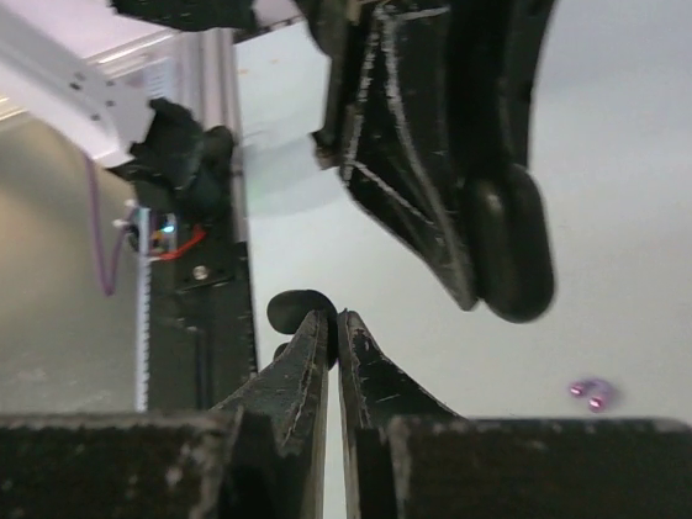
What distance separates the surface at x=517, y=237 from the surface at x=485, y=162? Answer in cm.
About 3.3 cm.
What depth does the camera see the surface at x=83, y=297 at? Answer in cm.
That's 60.0 cm.
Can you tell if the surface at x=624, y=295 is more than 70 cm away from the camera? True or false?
false
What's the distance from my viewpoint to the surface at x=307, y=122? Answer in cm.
The depth is 61.2 cm.
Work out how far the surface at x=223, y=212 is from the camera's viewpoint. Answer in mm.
I'd estimate 583 mm.
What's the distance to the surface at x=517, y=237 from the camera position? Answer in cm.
Depth: 19.7 cm.
